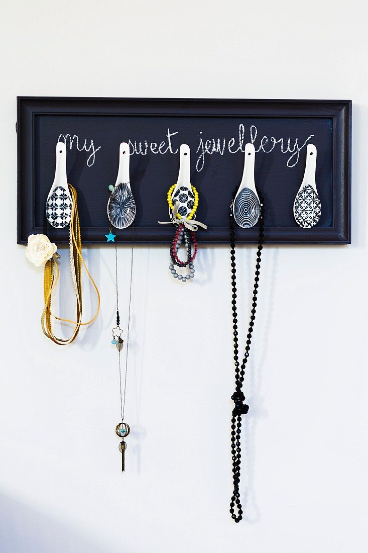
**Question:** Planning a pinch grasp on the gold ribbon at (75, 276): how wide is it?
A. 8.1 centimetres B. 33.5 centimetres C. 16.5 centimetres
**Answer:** A

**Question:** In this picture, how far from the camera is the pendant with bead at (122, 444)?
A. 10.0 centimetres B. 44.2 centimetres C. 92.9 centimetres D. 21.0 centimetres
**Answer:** C

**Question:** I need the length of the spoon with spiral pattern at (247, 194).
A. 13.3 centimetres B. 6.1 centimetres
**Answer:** A

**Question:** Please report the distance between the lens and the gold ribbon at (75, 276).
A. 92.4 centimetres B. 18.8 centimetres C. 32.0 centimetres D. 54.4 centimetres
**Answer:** A

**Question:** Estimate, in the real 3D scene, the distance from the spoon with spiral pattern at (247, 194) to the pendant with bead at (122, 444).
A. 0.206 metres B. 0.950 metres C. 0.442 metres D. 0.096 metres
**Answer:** C

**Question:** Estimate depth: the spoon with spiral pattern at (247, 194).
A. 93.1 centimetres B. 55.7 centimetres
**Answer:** A

